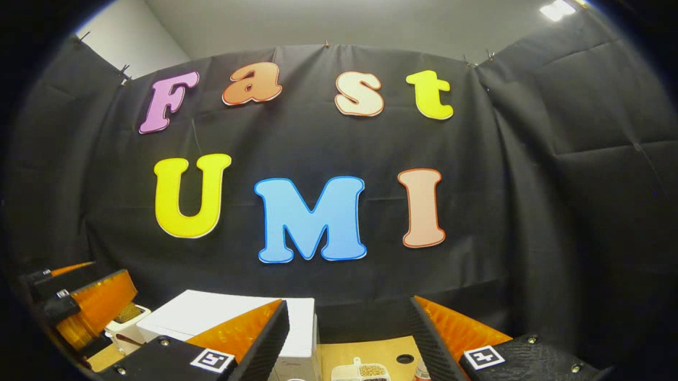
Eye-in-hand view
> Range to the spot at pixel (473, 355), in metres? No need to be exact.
0.06
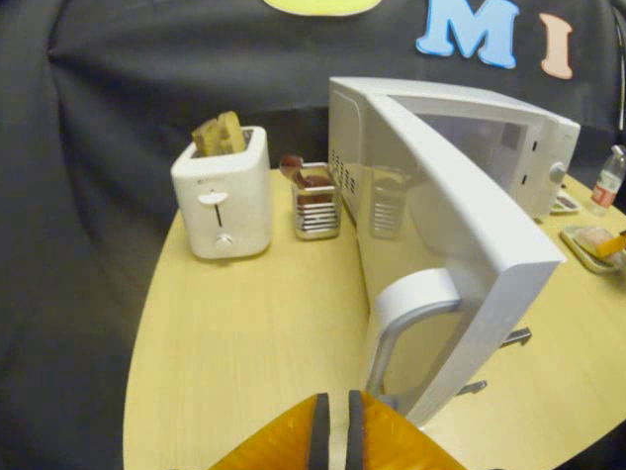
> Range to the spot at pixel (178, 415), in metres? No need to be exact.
0.27
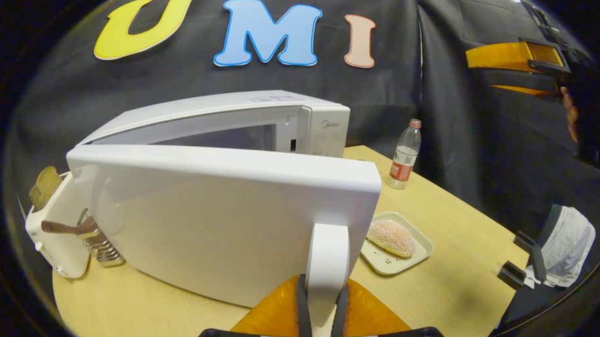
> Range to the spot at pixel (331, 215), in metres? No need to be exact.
0.12
